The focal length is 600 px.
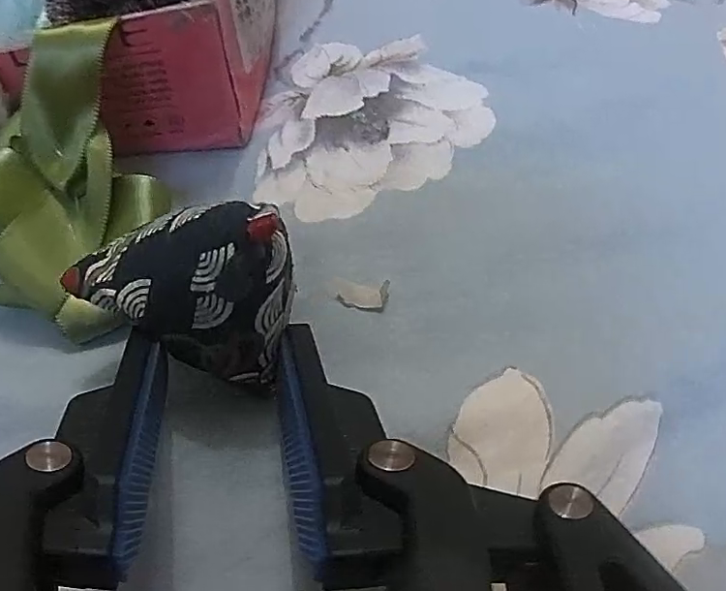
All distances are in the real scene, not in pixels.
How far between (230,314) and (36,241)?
6.5 centimetres

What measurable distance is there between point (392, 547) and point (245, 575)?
0.165ft

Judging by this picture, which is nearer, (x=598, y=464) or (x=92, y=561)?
(x=92, y=561)

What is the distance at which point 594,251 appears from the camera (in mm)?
145

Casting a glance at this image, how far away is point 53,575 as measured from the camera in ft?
0.203

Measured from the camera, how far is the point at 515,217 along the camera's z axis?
6.00 inches

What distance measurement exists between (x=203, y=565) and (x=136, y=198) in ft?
0.312

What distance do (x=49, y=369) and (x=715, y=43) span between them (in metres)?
0.267

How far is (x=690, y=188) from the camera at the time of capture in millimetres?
156

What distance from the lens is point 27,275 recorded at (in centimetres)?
13.2

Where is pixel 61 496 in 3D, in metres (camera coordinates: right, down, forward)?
(-0.039, 0.029, 0.070)

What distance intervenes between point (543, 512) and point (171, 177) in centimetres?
14.3

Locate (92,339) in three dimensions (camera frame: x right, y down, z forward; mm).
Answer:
(-67, 13, 139)

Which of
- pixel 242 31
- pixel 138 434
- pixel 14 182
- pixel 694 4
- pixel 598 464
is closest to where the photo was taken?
pixel 138 434

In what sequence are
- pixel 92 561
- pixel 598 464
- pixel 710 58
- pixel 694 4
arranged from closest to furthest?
pixel 92 561 < pixel 598 464 < pixel 710 58 < pixel 694 4

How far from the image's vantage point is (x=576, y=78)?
0.184 meters

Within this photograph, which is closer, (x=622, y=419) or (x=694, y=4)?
(x=622, y=419)

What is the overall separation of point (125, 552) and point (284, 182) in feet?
0.393

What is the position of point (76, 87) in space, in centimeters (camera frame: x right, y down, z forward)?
(-7.4, -5.4, 13.6)

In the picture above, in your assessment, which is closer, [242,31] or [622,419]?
[622,419]

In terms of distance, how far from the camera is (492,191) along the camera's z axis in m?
0.158

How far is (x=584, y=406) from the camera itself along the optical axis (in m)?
0.122

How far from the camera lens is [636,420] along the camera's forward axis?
119 millimetres
